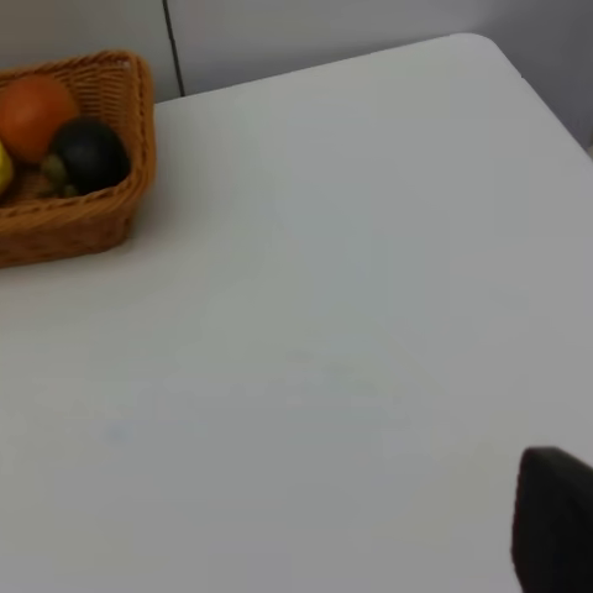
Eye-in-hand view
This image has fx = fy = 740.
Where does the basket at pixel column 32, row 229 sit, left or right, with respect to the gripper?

Left.

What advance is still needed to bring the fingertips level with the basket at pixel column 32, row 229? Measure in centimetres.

36.4 centimetres.

